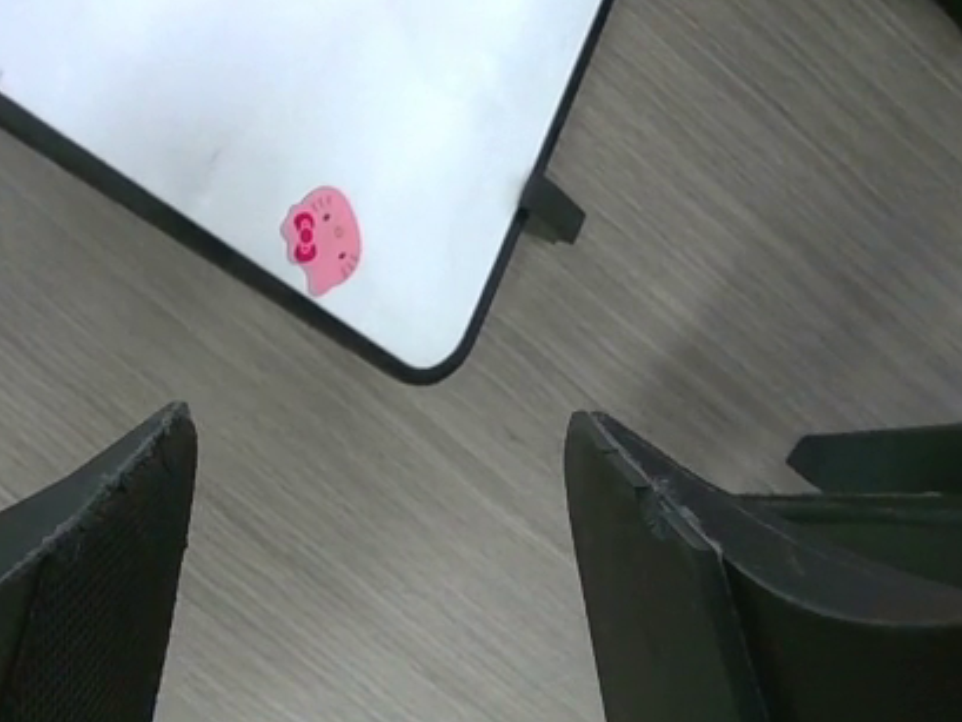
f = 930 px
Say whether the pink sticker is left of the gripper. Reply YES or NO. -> YES
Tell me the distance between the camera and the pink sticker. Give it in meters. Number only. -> 0.253
